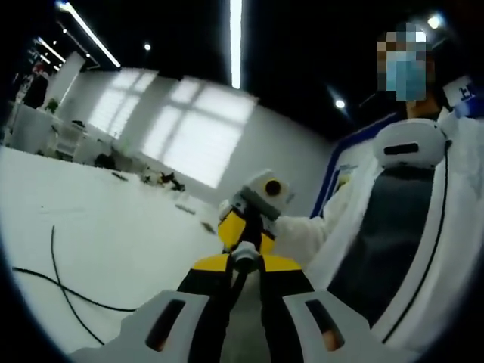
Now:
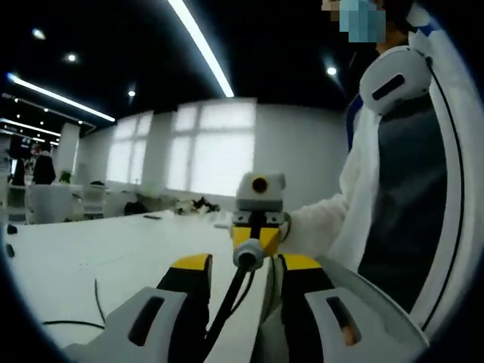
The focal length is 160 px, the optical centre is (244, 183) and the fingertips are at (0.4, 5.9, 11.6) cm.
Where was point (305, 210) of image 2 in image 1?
[286, 220]
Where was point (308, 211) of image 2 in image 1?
[289, 222]
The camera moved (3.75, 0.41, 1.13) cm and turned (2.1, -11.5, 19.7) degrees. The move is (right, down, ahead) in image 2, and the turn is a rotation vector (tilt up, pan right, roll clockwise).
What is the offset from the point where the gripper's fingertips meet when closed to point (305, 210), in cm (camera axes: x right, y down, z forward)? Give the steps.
Same point in image 1: (286, 220)
Lens distortion: too large to triangulate
Depth ~ 33.9 cm
Right of the camera ~ 13.7 cm
Down from the camera ~ 6.2 cm
Offset = (right, down, depth) - fingertips = (13.7, 6.2, 33.9) - (0.4, 5.9, 11.6) = (13.3, 0.3, 22.3) cm
Between the fingers? no
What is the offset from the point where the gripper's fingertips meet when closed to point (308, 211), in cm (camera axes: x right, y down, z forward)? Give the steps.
Same point in image 1: (289, 222)
Lens distortion: too large to triangulate
Depth ~ 33.7 cm
Right of the camera ~ 14.4 cm
Down from the camera ~ 6.4 cm
Offset = (right, down, depth) - fingertips = (14.4, 6.4, 33.7) - (0.4, 5.9, 11.6) = (14.0, 0.5, 22.1) cm
Between the fingers? no
